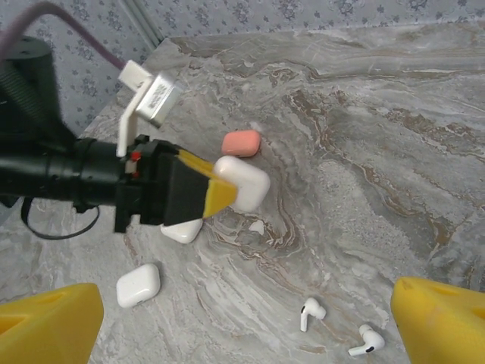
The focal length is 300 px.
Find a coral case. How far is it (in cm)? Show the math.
Pixel: (241, 143)
Edges: (222, 143), (260, 143)
Size in the image = 260 - 222 = 38 px
True size ≈ 6.0 cm
Distance from the camera = focal length × true size / size in the image = 300 × 6.0 / 38 = 47.4 cm
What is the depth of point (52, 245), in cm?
50.3
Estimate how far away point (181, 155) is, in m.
0.28
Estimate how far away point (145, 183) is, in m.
0.23
